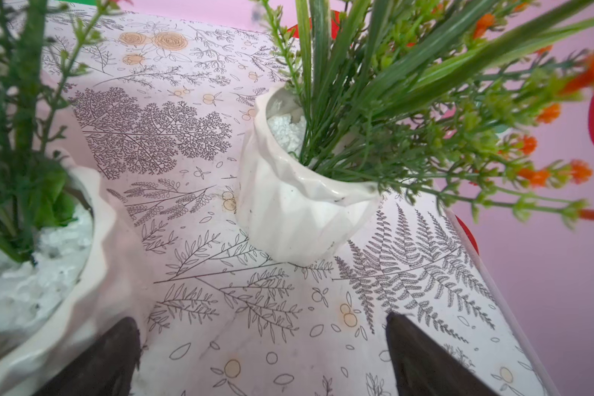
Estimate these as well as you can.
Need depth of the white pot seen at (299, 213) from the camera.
0.131 m
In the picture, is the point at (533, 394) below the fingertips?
yes
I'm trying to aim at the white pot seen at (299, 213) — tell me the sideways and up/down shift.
right: 0.019 m; up: 0.019 m
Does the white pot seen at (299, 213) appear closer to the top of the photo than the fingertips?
yes
